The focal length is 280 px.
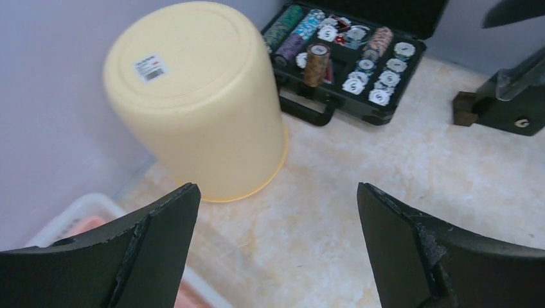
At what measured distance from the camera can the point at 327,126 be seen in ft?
1.817

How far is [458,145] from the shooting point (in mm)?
508

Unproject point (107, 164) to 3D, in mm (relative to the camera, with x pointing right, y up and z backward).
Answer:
(-302, -19, -490)

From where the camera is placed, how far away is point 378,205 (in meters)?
0.117

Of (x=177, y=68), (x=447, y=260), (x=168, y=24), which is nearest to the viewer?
(x=447, y=260)

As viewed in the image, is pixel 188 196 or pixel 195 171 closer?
pixel 188 196

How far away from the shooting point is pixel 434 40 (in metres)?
0.618

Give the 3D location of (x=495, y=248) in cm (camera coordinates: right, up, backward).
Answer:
(5.1, -2.2, -6.4)

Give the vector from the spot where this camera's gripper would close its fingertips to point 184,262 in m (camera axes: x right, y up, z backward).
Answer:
(-0.042, -0.030, 0.023)

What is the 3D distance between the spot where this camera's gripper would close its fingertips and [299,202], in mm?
347

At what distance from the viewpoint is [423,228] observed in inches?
3.35

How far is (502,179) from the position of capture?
47.3 centimetres

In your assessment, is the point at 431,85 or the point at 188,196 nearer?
the point at 188,196

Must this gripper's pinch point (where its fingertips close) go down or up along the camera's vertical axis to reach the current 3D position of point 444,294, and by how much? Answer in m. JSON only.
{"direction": "down", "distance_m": 0.017}

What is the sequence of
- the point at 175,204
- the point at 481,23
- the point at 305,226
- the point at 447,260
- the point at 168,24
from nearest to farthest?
the point at 447,260
the point at 175,204
the point at 168,24
the point at 305,226
the point at 481,23

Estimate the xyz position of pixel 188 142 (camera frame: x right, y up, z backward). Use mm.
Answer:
(-103, 14, -325)

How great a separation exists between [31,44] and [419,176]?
58.9cm

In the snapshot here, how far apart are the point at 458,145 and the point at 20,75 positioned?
670mm

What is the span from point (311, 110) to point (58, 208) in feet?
1.539

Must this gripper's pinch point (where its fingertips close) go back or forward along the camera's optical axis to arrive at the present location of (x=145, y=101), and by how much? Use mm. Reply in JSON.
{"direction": "forward", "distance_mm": 150}

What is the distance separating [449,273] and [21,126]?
472 millimetres

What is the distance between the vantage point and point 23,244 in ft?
1.409

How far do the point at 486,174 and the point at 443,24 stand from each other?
34.0 cm

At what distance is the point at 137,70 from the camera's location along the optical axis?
1.057 ft

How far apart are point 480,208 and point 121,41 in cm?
59.2

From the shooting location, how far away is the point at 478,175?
1.574ft

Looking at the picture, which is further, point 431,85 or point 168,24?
point 431,85
